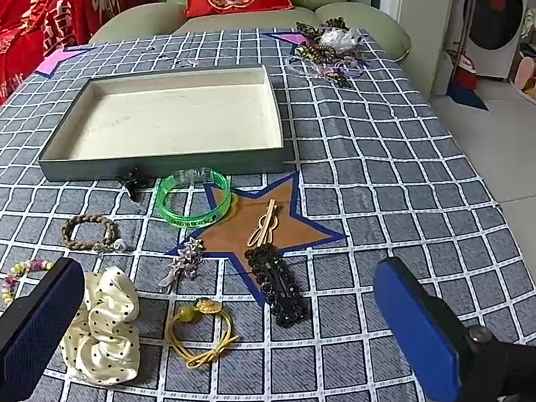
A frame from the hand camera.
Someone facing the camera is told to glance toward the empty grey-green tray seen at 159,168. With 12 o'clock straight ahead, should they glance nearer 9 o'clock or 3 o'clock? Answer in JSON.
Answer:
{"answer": "3 o'clock"}
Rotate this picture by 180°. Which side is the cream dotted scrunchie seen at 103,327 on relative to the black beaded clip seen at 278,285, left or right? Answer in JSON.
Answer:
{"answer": "right"}
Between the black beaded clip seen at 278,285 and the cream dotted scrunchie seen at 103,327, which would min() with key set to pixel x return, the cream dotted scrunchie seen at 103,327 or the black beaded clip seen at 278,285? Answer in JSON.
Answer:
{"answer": "the cream dotted scrunchie"}
